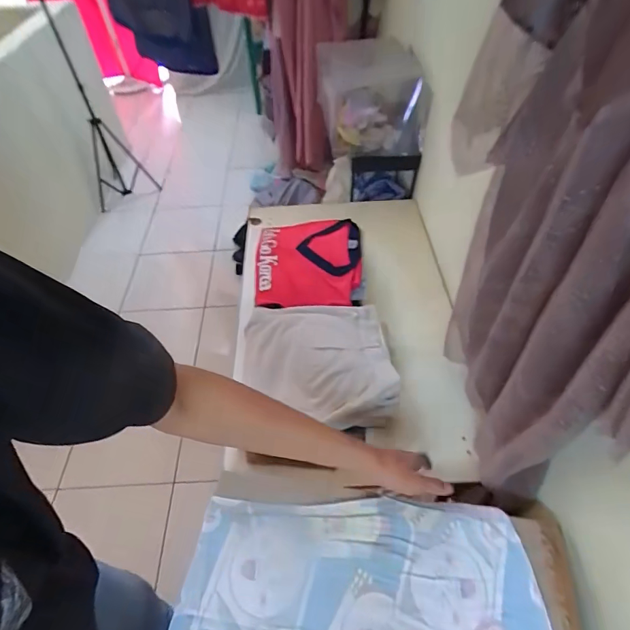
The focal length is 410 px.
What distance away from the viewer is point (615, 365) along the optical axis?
35.9 centimetres

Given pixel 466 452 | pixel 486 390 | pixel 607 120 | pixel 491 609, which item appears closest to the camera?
pixel 607 120

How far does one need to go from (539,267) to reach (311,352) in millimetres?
425

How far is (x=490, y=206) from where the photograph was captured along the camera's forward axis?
594 mm

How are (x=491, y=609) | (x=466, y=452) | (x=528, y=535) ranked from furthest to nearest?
(x=466, y=452) > (x=528, y=535) > (x=491, y=609)

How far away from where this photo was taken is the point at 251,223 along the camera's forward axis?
1.215 metres

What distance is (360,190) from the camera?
1.392 meters

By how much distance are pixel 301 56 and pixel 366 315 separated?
1.759m

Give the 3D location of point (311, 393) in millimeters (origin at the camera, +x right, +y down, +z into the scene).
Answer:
(-6, 143, 750)

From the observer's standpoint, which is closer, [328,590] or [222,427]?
[222,427]

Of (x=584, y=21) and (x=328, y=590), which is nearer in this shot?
(x=584, y=21)

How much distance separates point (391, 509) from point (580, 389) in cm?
29.2

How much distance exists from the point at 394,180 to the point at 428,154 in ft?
0.546

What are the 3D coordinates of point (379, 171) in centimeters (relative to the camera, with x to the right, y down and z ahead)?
(19.7, -44.0, 125.7)

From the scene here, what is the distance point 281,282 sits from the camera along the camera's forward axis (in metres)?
0.933

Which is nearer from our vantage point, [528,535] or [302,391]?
[528,535]

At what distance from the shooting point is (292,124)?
2360mm

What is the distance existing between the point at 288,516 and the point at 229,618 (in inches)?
5.12

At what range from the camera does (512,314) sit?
0.567 meters

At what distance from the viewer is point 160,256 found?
249.8 cm

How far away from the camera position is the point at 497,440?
62.9cm

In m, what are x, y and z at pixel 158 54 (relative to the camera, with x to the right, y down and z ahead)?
(-0.750, -1.250, 1.976)

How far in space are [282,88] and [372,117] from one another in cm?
146.0
